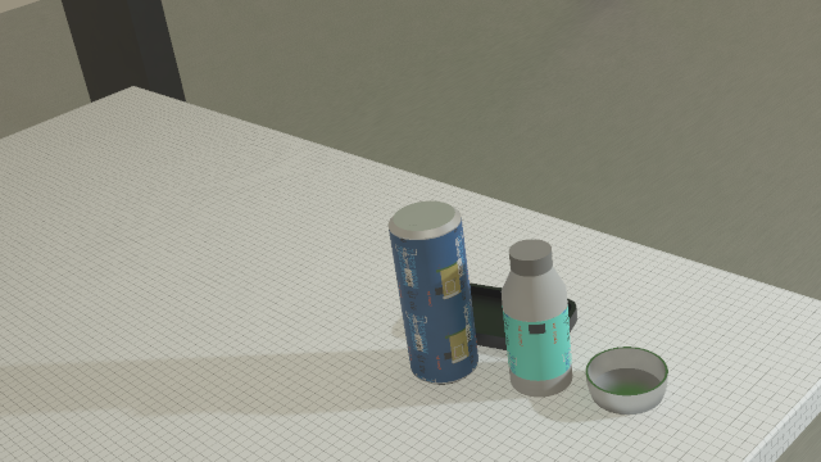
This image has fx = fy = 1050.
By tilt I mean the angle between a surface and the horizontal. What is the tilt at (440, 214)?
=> 0°.
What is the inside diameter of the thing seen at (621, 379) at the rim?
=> 5.4 centimeters.
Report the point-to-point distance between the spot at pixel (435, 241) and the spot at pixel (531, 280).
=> 7.2 centimeters.
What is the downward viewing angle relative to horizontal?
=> 28°.
